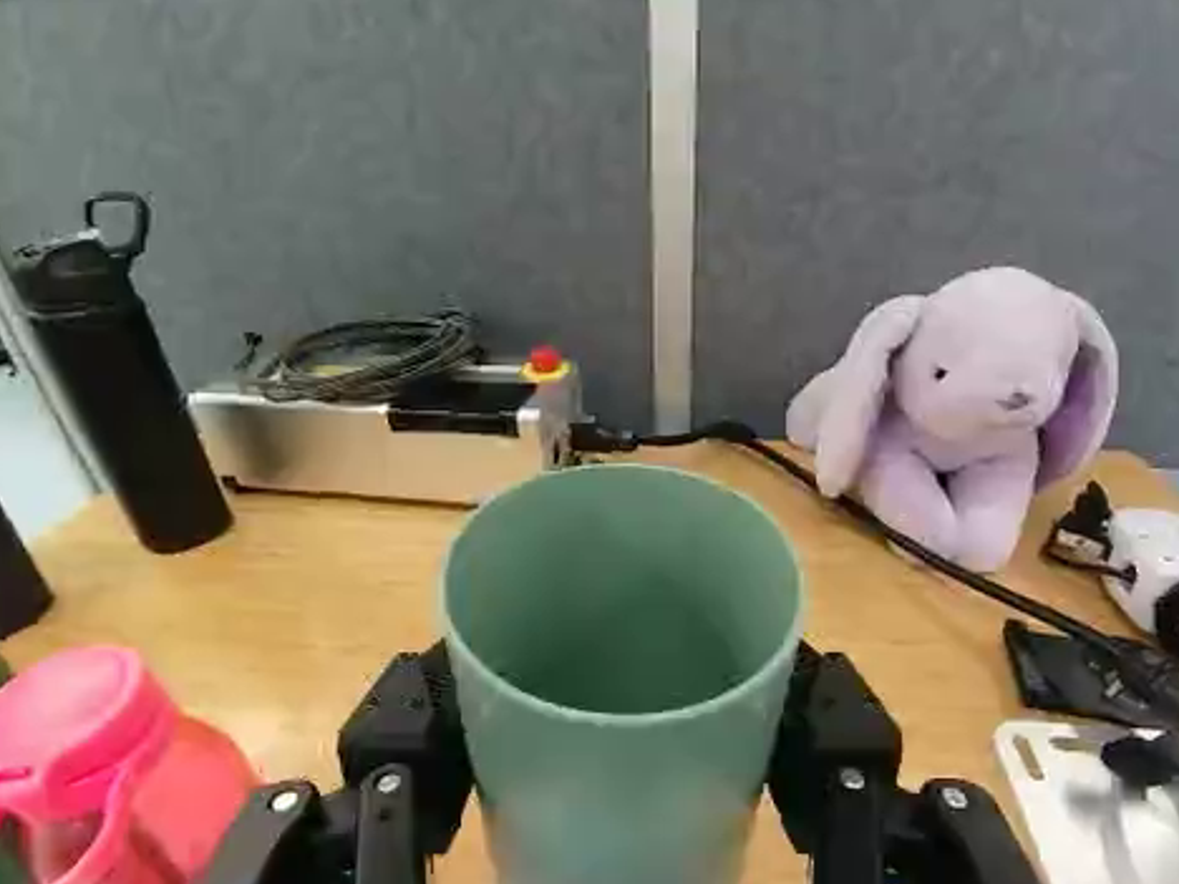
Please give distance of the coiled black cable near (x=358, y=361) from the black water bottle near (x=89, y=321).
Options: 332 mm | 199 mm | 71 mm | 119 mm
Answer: 199 mm
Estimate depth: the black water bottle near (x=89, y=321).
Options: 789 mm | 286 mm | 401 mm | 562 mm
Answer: 401 mm
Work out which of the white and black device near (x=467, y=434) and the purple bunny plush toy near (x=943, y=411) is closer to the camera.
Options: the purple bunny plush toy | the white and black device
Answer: the purple bunny plush toy
